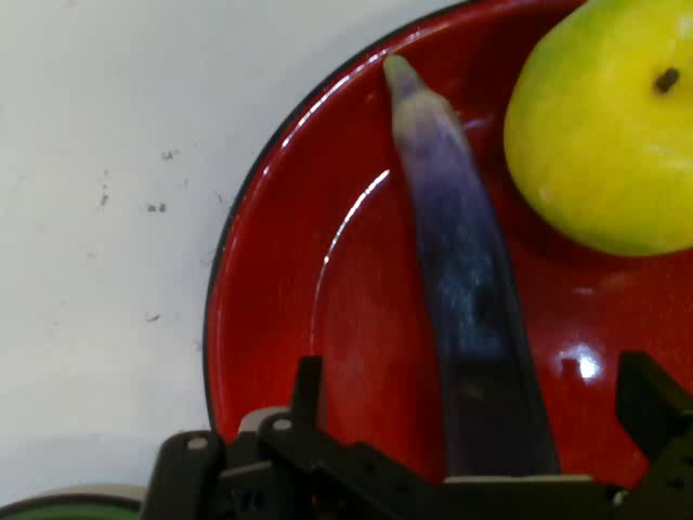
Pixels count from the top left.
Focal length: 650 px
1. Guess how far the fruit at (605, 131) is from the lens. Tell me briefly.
About 19 cm from the camera.
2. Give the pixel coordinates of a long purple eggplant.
(465, 272)
